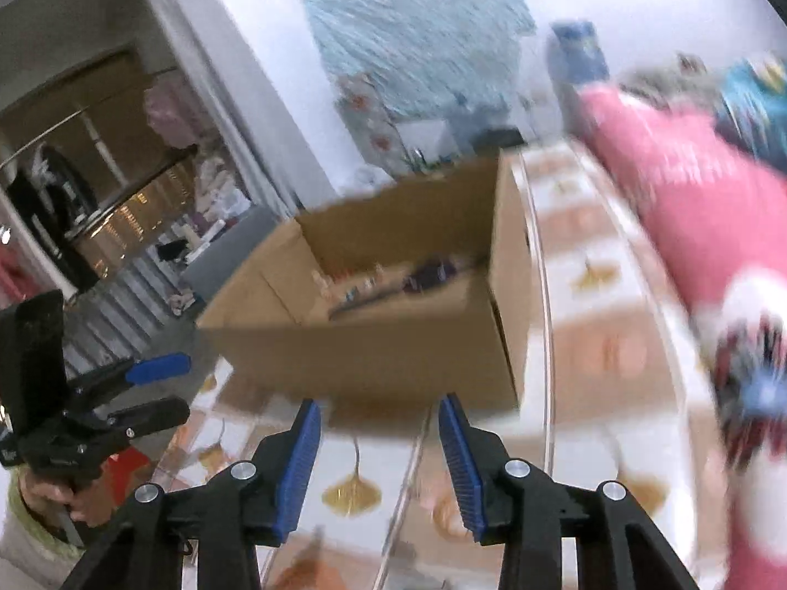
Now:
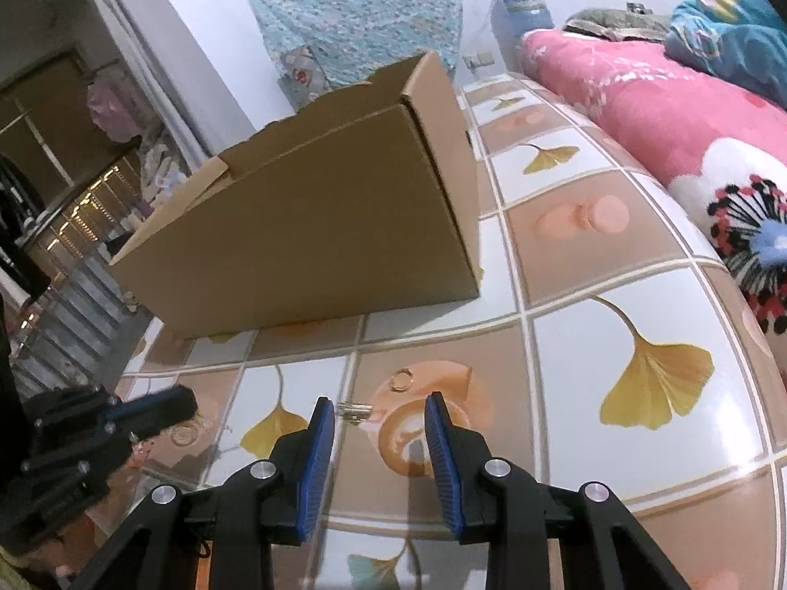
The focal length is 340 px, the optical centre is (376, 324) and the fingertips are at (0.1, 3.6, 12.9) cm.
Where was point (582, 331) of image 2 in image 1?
[587, 453]
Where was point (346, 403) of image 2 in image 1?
[410, 484]
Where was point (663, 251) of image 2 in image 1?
[663, 400]
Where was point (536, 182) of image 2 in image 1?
[580, 301]
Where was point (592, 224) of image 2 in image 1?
[615, 361]
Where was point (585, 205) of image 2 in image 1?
[614, 339]
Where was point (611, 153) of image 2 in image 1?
[647, 278]
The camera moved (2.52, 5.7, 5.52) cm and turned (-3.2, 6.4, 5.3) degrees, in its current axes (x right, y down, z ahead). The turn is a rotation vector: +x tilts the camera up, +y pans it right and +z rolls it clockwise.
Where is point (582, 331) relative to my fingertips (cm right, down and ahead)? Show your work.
Match in image 1: (587, 453)
Lens distortion: too large to triangulate
Depth ≈ 13.0 cm
Right of the camera ≈ 9.1 cm
Down from the camera ≈ 0.3 cm
Offset = (right, down, depth) − fingertips = (9.1, 0.3, 13.0) − (0.1, 3.6, 12.9) = (9.0, -3.3, 0.1) cm
Between the fingers? no
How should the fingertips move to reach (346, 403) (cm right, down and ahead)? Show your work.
Match in image 1: (410, 484)
Lens distortion: too large to triangulate
Depth ≈ 17.8 cm
Right of the camera = (x − centre x) × depth / focal length = (346 − 376) × 17.8 / 340 = -1.6 cm
Down from the camera = (y − centre y) × depth / focal length = (403 − 324) × 17.8 / 340 = 4.1 cm
Offset = (right, down, depth) − fingertips = (-1.6, 4.1, 17.8) − (0.1, 3.6, 12.9) = (-1.7, 0.5, 4.9) cm
Between the fingers? no
